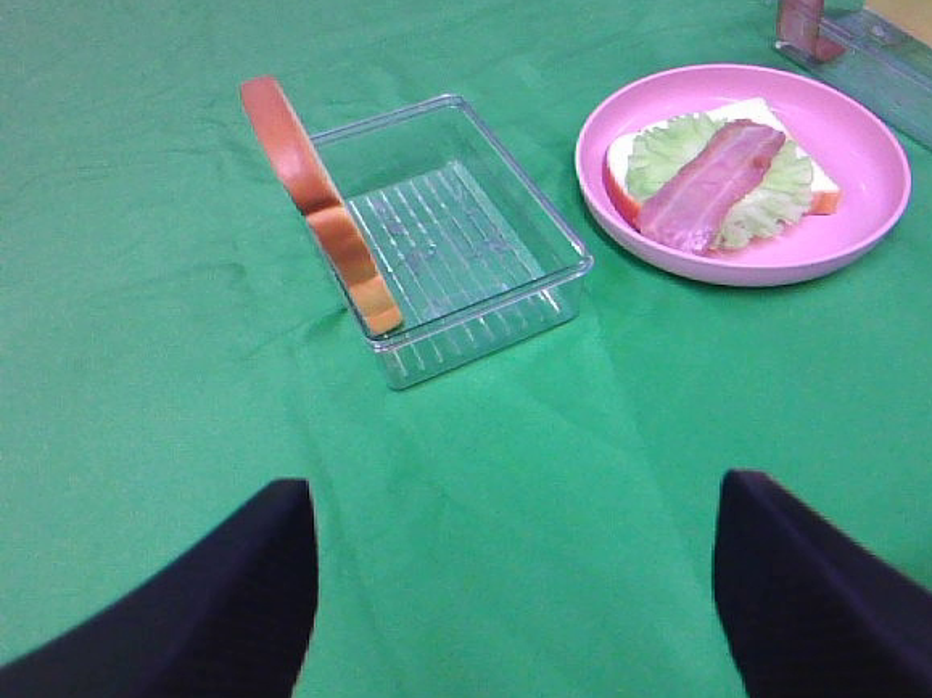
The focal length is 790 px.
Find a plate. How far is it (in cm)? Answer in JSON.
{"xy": [845, 139], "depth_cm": 54.9}
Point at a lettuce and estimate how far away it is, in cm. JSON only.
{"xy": [781, 200], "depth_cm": 49.4}
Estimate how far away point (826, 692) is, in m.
0.085
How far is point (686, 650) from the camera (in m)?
0.347
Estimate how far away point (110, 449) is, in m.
0.427
